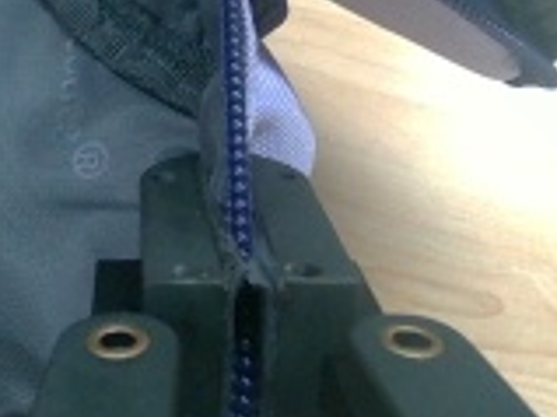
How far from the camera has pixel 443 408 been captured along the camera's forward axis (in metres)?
0.065

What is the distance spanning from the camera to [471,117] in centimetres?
24.2

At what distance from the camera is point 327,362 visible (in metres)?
0.079

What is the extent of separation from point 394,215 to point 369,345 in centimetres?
14.8

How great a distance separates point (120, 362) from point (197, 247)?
0.021 m

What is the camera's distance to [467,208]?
0.223m

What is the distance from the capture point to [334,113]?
0.781 ft

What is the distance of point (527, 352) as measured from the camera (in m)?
0.199

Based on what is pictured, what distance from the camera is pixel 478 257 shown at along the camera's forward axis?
214 mm

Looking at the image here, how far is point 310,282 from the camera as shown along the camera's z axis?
0.257 ft

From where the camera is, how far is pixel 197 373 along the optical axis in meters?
0.080

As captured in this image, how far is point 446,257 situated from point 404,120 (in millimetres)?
48

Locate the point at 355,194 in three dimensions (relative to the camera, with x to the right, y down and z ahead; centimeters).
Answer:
(2.1, -0.4, 22.2)

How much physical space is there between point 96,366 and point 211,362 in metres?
0.016

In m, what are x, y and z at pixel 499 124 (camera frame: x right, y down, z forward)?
(0.065, -0.026, 0.242)

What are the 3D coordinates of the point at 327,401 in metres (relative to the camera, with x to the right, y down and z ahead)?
(0.005, 0.019, 0.080)
